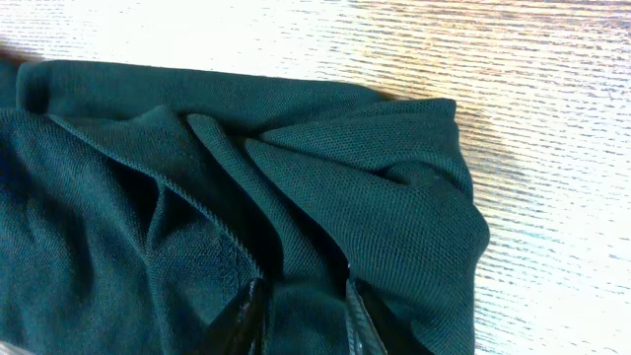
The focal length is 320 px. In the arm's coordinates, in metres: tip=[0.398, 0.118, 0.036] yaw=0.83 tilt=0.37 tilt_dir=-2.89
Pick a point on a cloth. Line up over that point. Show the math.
Cloth: pixel (195, 180)
Going straight down, the gripper lands at: (316, 286)
Gap right in the picture ~ -0.041 m
Gap up in the picture ~ 0.030 m
Picture right, in the arm's axes = (cos(yaw), sin(yaw)) = (cos(0.83), sin(0.83)) = (0.675, 0.738)
Picture up, in the arm's axes = (-sin(yaw), cos(yaw)) = (-0.738, 0.675)
Move = gap right * picture right + gap up * picture up = -0.041 * (0.675, 0.738) + 0.030 * (-0.738, 0.675) = (-0.050, -0.010) m
Target = tip + move = (0.398, 0.118) + (-0.050, -0.010) = (0.348, 0.108) m
Length of the move = sqrt((-0.050)**2 + (-0.010)**2) = 0.051 m
Lined up to begin with (within 0.02 m)? 0.051 >= 0.02, so no
